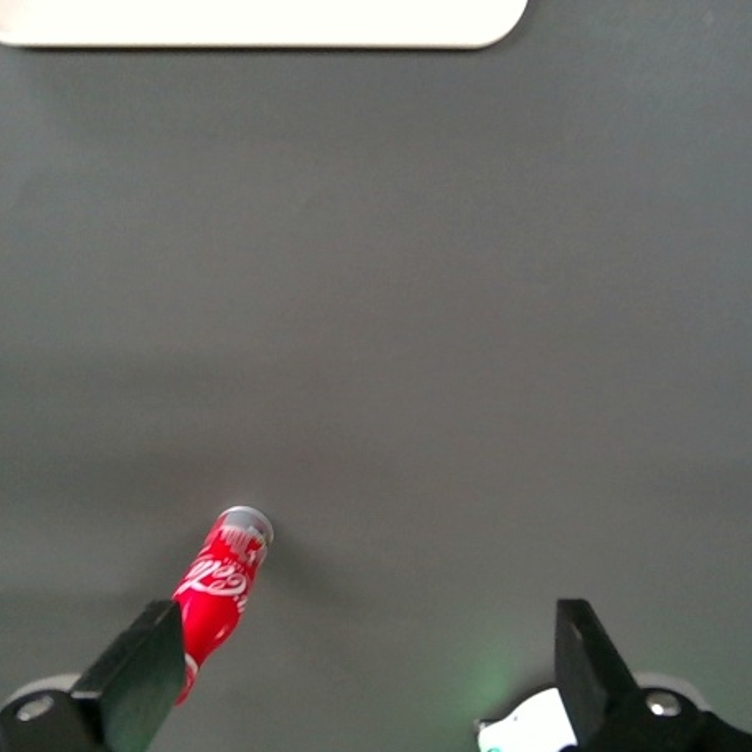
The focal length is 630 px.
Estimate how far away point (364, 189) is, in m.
0.463
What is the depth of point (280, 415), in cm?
52.8
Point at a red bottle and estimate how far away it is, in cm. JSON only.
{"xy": [210, 593], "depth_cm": 46.1}
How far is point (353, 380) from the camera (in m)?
0.516
